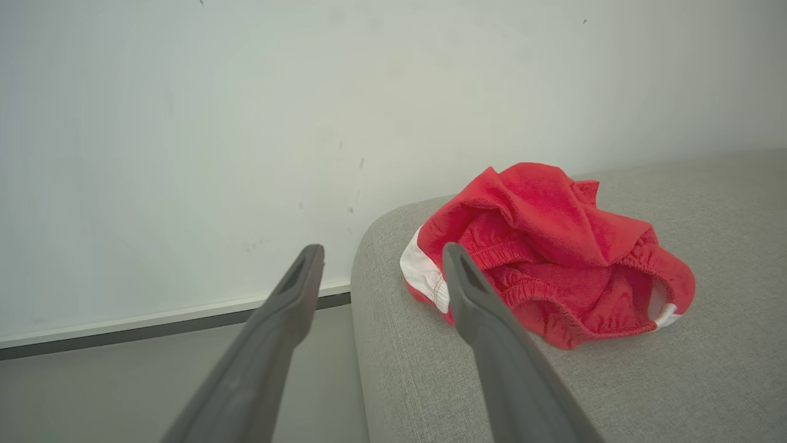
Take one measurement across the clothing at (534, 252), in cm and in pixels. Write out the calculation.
Physical span ≈ 20.3 cm
Endpoints: (421, 227), (694, 287)
Span in the image = √((694 − 421)² + (287 − 227)²) = 280 px
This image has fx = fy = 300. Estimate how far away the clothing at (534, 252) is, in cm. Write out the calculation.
Depth = focal length × physical span / span in the image = 300 × 20.3 / 280 = 21.8 cm
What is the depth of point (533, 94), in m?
0.500
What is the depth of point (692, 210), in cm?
32.5
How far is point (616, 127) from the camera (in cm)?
55.7
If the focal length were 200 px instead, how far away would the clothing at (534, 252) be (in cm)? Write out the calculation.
Depth = focal length × physical span / span in the image = 200 × 20.3 / 280 = 14.5 cm
